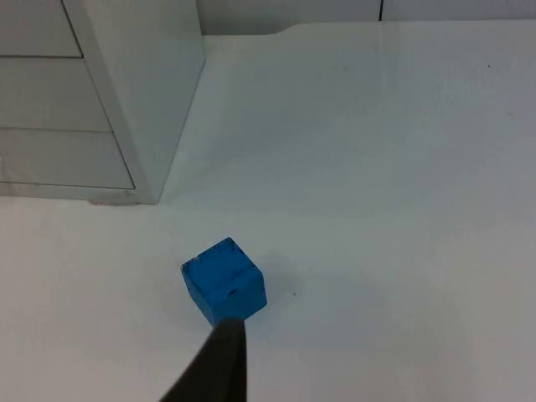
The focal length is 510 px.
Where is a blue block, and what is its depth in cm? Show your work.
Position in the image: (224, 280)
Endpoints: (206, 251), (246, 318)
Size in pixels = sqrt((246 - 206)^2 + (318 - 251)^2) = 78 px
Actual size ≈ 6.5 cm
Depth = focal length * actual size / size in pixels = 510 * 6.5 / 78 = 42.5 cm
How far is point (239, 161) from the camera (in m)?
0.558
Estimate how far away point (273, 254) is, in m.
0.474
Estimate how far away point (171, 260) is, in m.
0.477
